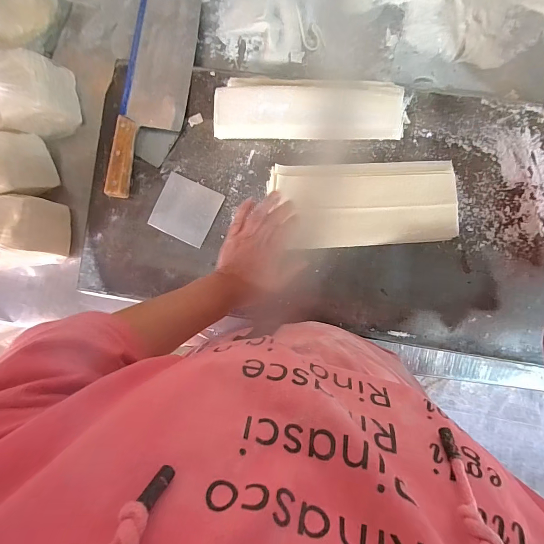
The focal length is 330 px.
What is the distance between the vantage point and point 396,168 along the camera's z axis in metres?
0.465

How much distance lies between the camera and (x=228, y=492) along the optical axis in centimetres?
15.6

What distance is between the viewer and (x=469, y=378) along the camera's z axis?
0.507 metres

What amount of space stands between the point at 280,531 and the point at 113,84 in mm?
589

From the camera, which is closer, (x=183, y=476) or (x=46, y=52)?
(x=183, y=476)

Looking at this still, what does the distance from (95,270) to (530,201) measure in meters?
0.637

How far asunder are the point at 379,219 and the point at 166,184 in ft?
1.031

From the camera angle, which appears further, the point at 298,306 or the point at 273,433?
the point at 298,306

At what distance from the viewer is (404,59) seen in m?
0.490

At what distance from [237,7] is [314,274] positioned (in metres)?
0.427

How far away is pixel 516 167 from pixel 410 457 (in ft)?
1.499

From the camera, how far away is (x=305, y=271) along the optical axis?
18.88 inches

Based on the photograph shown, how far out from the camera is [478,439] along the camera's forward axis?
136.2 cm

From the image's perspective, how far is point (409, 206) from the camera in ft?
1.512

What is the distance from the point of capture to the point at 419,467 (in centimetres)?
18.3

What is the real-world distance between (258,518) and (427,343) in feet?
1.346

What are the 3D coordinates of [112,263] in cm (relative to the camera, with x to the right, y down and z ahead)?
(-23.9, -1.3, 49.7)

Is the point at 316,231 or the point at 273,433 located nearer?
the point at 273,433

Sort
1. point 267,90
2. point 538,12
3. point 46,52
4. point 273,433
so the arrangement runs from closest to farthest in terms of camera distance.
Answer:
point 273,433 → point 267,90 → point 538,12 → point 46,52

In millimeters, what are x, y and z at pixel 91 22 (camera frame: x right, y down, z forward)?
(-280, -388, 517)

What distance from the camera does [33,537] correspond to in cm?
13.3

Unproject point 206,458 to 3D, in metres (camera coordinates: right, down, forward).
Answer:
(-0.033, 0.094, 0.169)

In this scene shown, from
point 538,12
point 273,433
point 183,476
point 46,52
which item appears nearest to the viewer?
point 183,476
